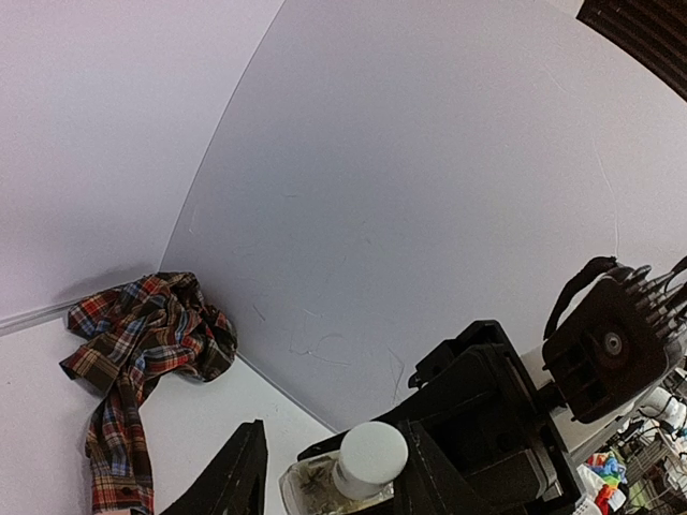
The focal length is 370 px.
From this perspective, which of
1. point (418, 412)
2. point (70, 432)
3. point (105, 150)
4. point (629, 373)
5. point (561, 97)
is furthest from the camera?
point (105, 150)

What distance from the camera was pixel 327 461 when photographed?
0.323 ft

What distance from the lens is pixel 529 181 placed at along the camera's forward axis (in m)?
0.550

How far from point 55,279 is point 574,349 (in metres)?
0.796

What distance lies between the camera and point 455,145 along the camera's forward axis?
1.928 ft

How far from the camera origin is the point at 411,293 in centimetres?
65.8

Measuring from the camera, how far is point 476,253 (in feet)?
1.980

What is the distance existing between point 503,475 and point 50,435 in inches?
23.33

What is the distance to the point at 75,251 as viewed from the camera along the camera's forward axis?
60.2cm

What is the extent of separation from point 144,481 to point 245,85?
0.763 metres

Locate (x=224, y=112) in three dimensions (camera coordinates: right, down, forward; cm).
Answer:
(-24.4, -30.9, 75.0)

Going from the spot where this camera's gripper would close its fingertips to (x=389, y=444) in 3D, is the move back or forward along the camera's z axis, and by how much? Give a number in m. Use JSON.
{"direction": "back", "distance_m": 0.018}

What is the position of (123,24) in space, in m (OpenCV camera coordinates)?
(-0.324, -0.350, 0.423)

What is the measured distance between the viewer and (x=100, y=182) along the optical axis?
0.575 meters

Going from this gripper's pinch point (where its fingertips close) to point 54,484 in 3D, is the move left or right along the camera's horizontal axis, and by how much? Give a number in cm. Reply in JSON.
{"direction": "left", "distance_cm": 38.5}

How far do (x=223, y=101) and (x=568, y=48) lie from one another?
698 millimetres

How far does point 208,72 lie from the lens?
0.644m

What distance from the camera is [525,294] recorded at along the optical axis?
57.9cm

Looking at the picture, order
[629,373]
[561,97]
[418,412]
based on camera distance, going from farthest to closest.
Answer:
[561,97] → [418,412] → [629,373]

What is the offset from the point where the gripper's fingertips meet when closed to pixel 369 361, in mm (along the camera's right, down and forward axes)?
(70, 169, 616)

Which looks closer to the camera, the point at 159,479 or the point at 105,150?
the point at 159,479

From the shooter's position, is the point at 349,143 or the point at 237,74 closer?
the point at 349,143

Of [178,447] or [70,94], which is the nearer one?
[70,94]

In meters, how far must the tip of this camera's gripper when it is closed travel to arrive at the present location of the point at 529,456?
0.078

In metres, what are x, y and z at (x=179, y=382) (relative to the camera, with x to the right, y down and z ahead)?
(-0.297, 0.252, 0.628)

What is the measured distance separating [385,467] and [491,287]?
0.591 meters

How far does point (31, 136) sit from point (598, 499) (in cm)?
164.4
